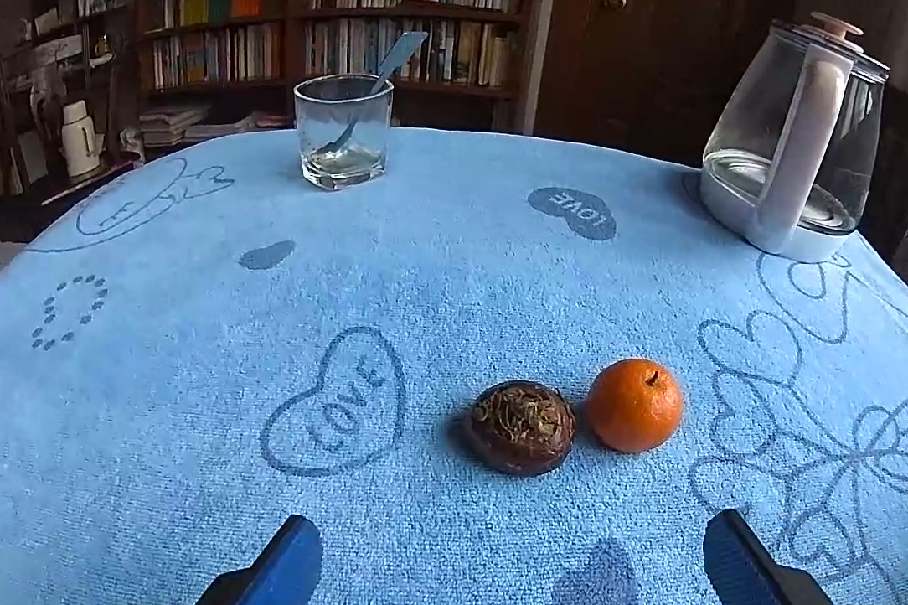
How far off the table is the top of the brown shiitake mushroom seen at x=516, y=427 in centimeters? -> 2.0
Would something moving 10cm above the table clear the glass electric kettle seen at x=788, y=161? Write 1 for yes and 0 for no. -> 0
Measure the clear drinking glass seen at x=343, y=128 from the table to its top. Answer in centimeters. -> 6.6
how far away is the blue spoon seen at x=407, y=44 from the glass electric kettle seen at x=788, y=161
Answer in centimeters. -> 26.1
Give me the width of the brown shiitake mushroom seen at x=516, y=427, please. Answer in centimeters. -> 4.1
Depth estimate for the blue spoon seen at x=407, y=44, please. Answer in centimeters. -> 27.7
